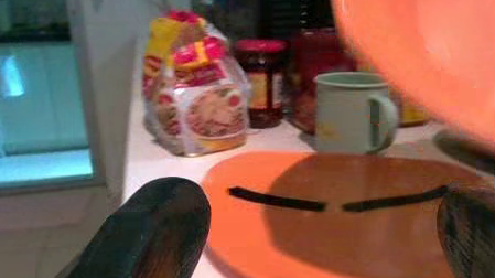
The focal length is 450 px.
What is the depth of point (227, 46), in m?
0.496
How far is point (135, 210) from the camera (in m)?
0.079
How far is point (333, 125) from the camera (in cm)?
46.0
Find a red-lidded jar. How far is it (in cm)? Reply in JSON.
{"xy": [261, 82], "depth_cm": 55.9}
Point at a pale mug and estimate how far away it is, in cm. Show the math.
Location: (354, 110)
Opposite edges: (316, 113), (398, 113)
Size in the image = 398 − 316 = 82 px
Real size ≈ 8.6 cm
Distance = focal length × real size / size in the image = 450 × 8.6 / 82 = 47.2 cm
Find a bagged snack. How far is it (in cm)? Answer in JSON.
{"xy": [195, 93], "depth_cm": 47.0}
